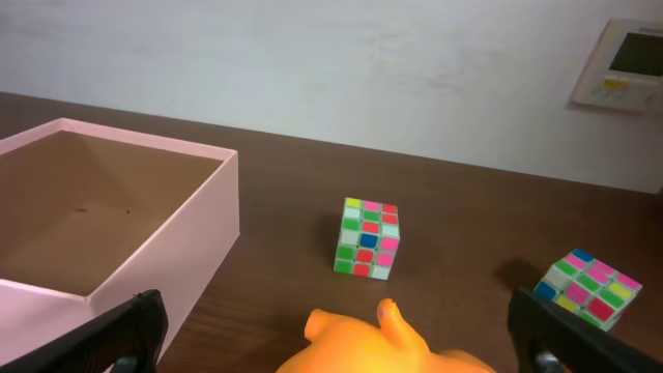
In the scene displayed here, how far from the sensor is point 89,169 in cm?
35.0

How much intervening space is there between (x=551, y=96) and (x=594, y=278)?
36.3 cm

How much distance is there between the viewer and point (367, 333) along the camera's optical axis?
21.1 centimetres

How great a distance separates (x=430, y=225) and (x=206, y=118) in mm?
448

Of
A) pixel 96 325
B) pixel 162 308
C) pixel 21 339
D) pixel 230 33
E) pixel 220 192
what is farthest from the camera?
pixel 230 33

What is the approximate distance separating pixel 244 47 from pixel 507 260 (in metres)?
0.50

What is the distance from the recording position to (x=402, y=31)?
52.3 cm

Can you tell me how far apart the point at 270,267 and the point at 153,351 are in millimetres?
251

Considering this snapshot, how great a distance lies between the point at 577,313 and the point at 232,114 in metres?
0.57

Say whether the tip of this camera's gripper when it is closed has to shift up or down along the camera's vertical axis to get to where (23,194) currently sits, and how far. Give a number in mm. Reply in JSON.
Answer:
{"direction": "up", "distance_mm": 27}

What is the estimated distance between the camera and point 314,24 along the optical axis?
533 mm

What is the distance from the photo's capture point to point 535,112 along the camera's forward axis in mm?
561

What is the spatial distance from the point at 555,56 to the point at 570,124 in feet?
0.41

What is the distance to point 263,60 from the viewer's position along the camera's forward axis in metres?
0.57

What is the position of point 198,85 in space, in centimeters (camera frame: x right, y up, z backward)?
(-23.3, 17.9, -60.1)

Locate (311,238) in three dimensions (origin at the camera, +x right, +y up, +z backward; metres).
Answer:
(-0.019, -0.061, -0.382)

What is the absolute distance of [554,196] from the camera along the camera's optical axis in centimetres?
55.0

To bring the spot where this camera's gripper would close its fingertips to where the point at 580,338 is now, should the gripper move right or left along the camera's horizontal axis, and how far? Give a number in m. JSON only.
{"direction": "right", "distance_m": 0.052}

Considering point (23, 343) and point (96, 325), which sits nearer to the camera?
point (96, 325)

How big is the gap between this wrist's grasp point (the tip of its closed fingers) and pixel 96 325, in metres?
0.06

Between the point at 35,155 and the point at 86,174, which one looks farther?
the point at 86,174

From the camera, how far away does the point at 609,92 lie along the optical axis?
0.53m

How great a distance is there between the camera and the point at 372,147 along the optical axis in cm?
62.8

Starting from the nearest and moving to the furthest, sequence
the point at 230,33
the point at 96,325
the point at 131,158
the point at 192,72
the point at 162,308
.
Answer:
the point at 96,325, the point at 162,308, the point at 131,158, the point at 230,33, the point at 192,72

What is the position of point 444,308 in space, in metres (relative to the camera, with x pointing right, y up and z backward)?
(0.111, -0.117, -0.320)

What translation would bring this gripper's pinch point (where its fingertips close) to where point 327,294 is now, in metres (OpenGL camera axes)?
(0.000, -0.068, -0.221)

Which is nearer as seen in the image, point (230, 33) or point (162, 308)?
point (162, 308)
